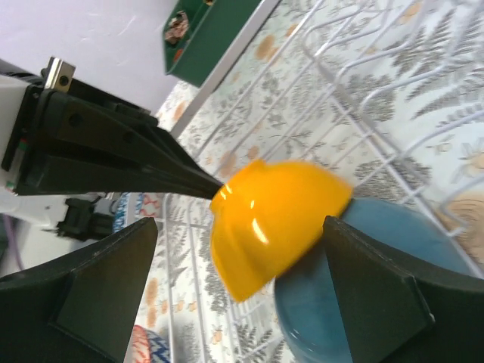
The physical length of the yellow bowl near column 271, row 209 comes to roughly 86 millimeters.
A straight line from the blue-patterned bowl near column 306, row 302 to the yellow bowl near column 271, row 209 would be 56 millimeters long.
The blue-patterned bowl near column 306, row 302 is at a depth of 165 millimeters.
The yellow bowl near column 271, row 209 has a depth from the camera of 161 millimeters.
Side to side, the width of the yellow bowl near column 271, row 209 is about 61 millimeters.
